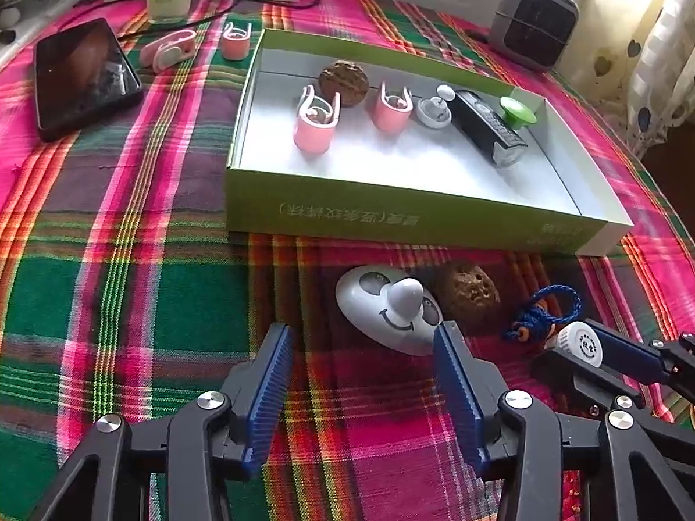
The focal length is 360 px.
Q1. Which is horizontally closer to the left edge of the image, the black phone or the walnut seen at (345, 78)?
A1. The black phone.

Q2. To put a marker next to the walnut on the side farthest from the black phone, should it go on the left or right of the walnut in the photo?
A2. Right.

